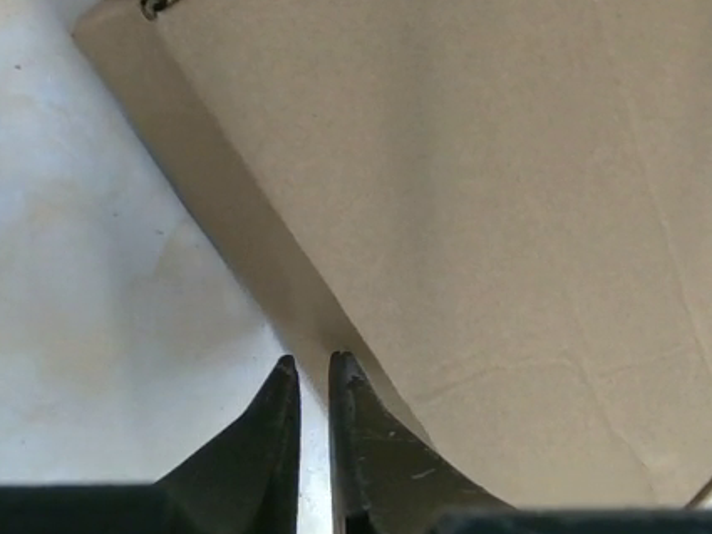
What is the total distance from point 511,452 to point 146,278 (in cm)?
9.0

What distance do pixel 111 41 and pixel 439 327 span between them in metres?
0.08

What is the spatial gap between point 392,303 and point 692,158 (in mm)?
83

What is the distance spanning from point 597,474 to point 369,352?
7.8 cm

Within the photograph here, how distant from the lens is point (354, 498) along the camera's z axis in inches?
3.15

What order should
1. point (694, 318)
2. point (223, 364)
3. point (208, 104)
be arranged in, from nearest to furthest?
point (208, 104) → point (223, 364) → point (694, 318)

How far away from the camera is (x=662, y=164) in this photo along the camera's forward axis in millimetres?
166

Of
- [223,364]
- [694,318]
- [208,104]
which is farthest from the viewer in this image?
[694,318]

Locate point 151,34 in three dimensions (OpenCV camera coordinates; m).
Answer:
(-0.031, -0.035, 0.108)

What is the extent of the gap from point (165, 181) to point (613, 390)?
11.5cm

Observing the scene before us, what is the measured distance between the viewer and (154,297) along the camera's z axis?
0.15m

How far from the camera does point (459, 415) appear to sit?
0.509 ft

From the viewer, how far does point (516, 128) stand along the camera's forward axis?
0.14 m

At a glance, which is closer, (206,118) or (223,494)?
(223,494)

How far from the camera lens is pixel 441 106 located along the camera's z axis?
0.13 meters

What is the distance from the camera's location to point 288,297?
146mm

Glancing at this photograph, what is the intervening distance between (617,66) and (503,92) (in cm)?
3.0

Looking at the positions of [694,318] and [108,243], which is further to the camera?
[694,318]

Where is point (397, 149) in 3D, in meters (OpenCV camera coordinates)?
(0.007, -0.021, 0.131)

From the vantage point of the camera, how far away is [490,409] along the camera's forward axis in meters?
0.16

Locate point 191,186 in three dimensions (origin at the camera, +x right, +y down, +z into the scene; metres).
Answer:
(-0.032, -0.015, 0.138)

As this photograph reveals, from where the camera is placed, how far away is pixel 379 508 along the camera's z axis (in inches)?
2.94
